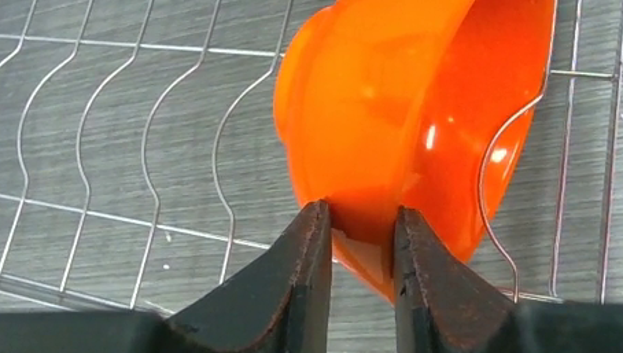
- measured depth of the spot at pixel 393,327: 25.8 cm
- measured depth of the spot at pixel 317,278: 10.8 cm
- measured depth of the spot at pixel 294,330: 8.2 cm
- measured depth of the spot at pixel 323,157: 14.5 cm
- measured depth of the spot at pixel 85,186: 34.2 cm
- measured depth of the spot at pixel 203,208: 31.0 cm
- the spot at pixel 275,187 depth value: 29.7 cm
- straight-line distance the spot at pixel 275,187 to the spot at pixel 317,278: 19.0 cm
